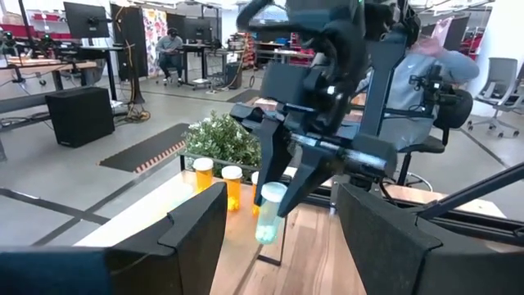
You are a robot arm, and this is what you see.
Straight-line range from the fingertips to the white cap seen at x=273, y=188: 6 in.
